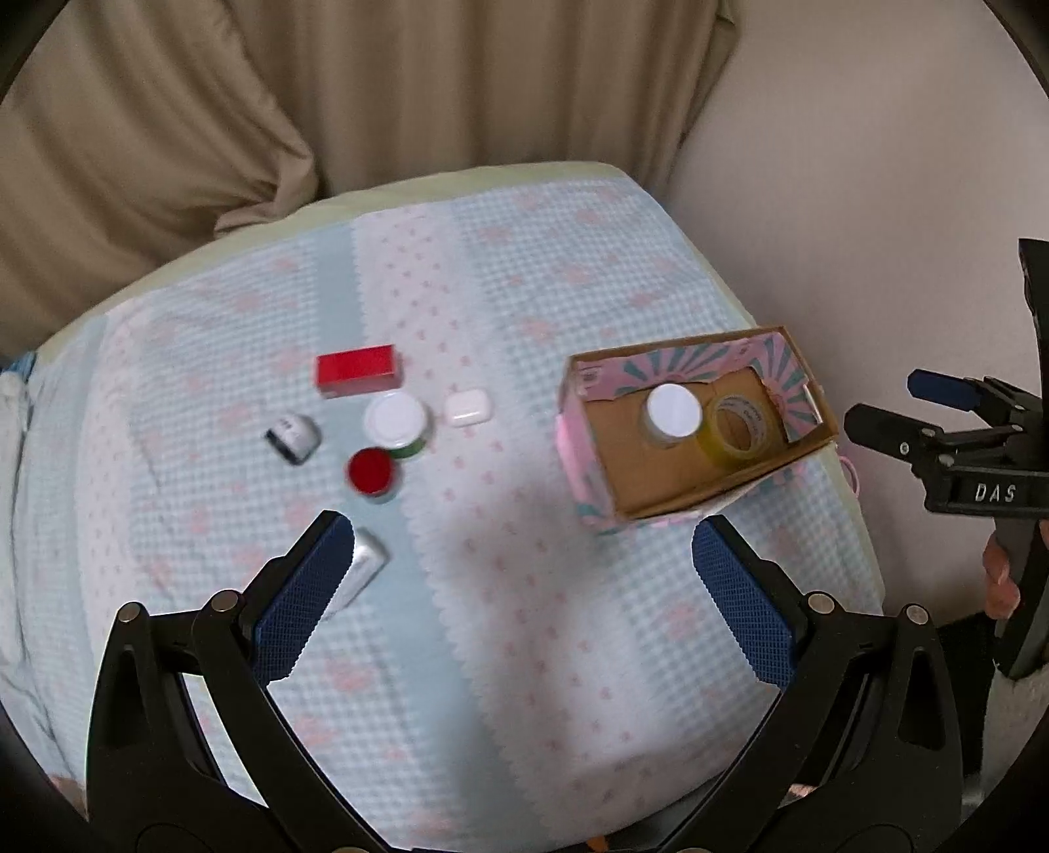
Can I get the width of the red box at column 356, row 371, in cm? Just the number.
5.4
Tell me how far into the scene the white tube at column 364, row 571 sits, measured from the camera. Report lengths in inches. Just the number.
14.4
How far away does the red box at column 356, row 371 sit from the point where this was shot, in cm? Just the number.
44.5
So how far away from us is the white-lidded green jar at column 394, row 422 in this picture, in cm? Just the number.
41.0
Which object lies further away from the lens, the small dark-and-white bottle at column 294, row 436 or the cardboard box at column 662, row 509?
small dark-and-white bottle
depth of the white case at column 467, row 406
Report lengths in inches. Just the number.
18.3
